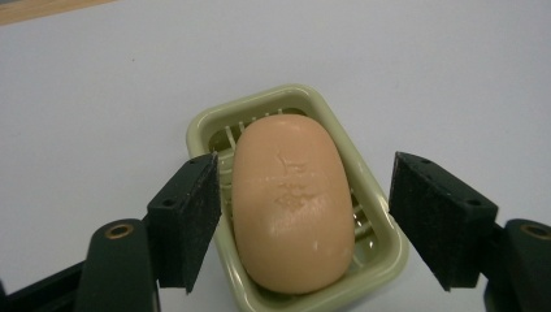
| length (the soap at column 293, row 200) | 8.2 cm |
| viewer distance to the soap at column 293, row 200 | 11.7 cm |
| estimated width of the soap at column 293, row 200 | 5.2 cm |
